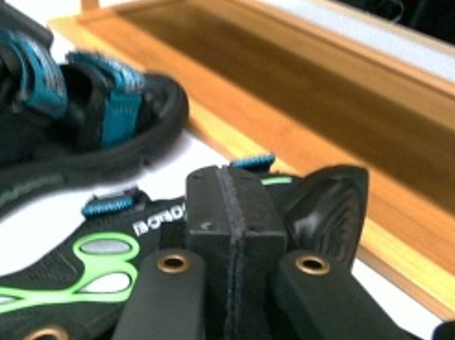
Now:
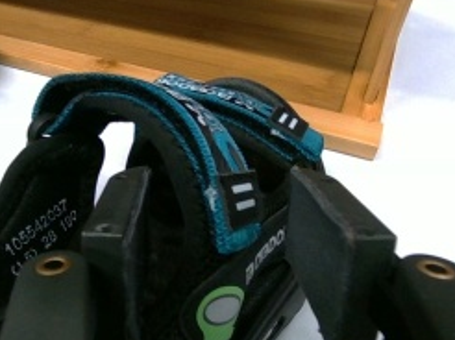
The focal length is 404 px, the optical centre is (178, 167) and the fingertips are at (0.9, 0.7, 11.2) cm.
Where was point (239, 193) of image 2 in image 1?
out of view
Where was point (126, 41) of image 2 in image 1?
[327, 159]
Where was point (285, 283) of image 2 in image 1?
out of view
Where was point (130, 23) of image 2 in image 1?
[333, 136]
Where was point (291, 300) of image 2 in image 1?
out of view
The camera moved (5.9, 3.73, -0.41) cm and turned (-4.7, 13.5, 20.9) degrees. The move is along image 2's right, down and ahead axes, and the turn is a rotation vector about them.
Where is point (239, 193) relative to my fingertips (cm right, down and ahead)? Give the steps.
Match in image 1: out of view, so can't triangulate
Depth ~ 9.3 cm
Right of the camera = (x - centre x) * depth / focal length = (239 - 178) * 9.3 / 404 = 1.4 cm
Down from the camera = (y - centre y) * depth / focal length = (193 - 167) * 9.3 / 404 = 0.6 cm
Offset = (right, down, depth) - fingertips = (1.4, 0.6, 9.3) - (0.9, 0.7, 11.2) = (0.5, -0.1, -1.9) cm
Would the fingertips close on that exact spot? yes
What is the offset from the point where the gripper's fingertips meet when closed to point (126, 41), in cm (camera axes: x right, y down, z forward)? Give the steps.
Match in image 1: (327, 159)
Lens distortion: small
With the camera's turn undone = (327, 159) rotated by (4.7, -13.5, -20.9) degrees = (211, 94)
Disparity in x = 211 - 126 = 85 px
Pixels from centre = 211 - 178 = 33 px
Depth = (focal length * move right - pixels from centre * move ahead) / disparity = (404 * 5.9 - 33 * (-0.41)) / 85 = (2383.6 - (-13.53)) / 85 = 2397.13 / 85 = 28.2 cm
Right of the camera = (x - centre x) * depth / focal length = (126 - 178) * 28.2 / 404 = -3.6 cm
Down from the camera = (y - centre y) * depth / focal length = (41 - 167) * 28.2 / 404 = -8.8 cm
Offset = (right, down, depth) - fingertips = (-3.6, -8.8, 28.2) - (0.9, 0.7, 11.2) = (-4.5, -9.5, 17.0) cm
Would the fingertips close on that exact spot? no
